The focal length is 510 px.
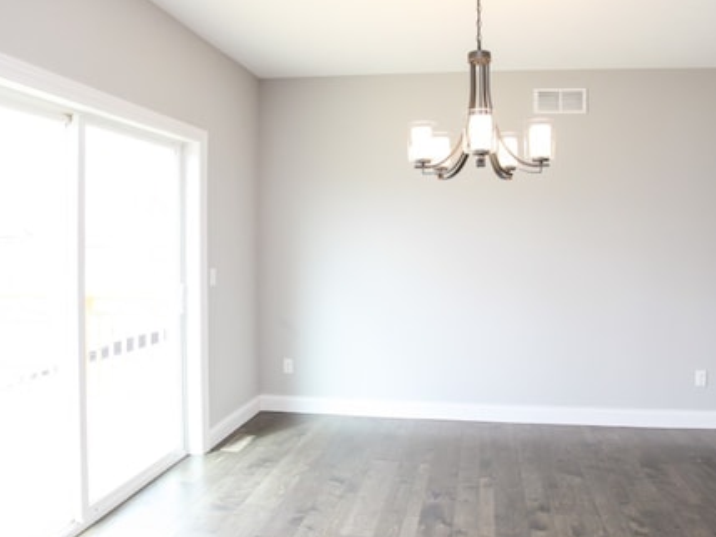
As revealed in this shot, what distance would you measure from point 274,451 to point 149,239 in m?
1.63

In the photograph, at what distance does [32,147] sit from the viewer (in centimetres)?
253

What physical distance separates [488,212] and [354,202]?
1089mm

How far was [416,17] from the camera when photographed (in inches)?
118

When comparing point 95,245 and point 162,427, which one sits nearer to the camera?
point 95,245

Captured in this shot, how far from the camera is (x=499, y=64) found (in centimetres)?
373

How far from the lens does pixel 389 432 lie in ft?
12.8

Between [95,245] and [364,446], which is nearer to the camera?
[95,245]

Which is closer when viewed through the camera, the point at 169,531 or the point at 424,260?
the point at 169,531

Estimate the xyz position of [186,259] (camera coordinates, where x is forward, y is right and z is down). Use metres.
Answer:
(3.61, -1.13, -0.07)

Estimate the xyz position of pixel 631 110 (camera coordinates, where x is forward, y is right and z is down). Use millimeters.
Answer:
(3721, 2128, -1227)

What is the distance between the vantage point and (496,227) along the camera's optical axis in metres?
3.99

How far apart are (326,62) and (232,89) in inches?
28.8

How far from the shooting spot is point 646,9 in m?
2.70

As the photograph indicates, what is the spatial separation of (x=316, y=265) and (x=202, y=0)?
211 centimetres

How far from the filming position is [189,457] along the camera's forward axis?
365 cm

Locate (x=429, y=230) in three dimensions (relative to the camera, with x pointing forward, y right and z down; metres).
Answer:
(4.10, 0.59, -0.31)

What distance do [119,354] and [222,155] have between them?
1.54 m

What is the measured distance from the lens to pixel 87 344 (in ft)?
9.33

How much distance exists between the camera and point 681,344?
375cm

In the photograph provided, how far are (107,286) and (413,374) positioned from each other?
230 centimetres

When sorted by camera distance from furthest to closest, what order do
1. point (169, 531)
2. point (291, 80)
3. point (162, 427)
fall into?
point (291, 80) → point (162, 427) → point (169, 531)

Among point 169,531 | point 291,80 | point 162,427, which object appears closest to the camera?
point 169,531
